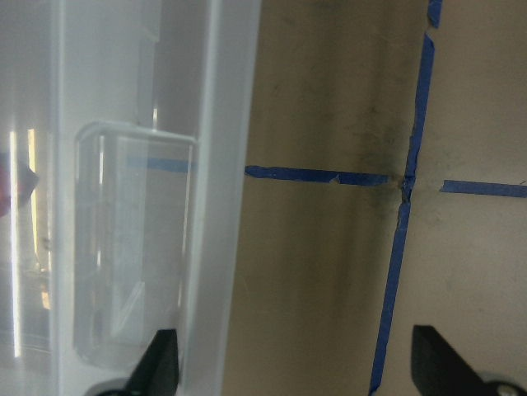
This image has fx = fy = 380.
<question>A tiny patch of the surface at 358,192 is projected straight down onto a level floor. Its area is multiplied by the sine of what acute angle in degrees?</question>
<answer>90°</answer>
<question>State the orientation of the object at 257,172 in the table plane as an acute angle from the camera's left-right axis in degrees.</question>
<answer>4°</answer>
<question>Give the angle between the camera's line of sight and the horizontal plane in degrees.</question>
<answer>78°</answer>
